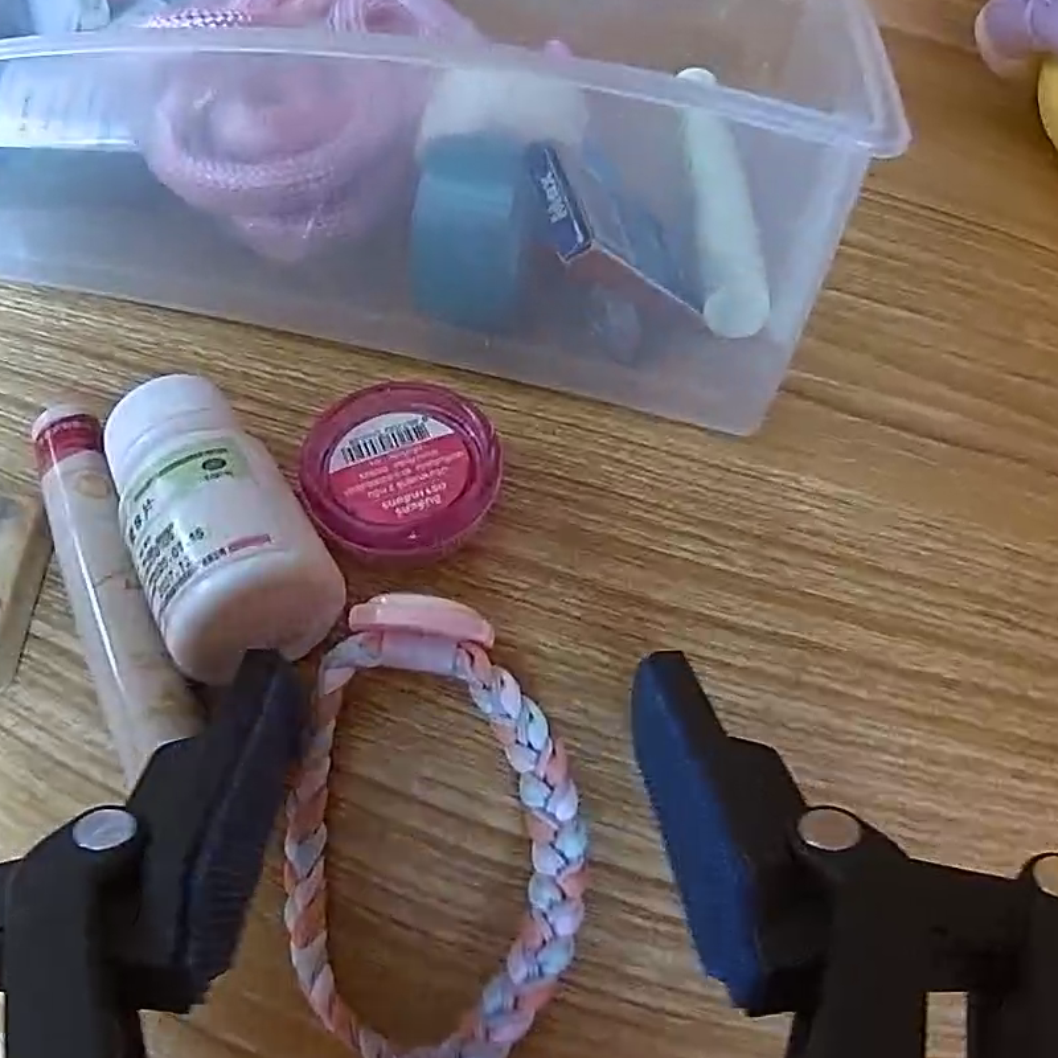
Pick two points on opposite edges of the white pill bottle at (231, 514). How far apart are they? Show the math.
Actual size ≈ 2.7 cm
Edges: (132, 558), (291, 489)
Apparent size = √((291 - 132)² + (558 - 489)²) = 173 px
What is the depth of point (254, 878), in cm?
8.3
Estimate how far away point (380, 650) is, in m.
0.12
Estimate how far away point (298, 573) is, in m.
0.12
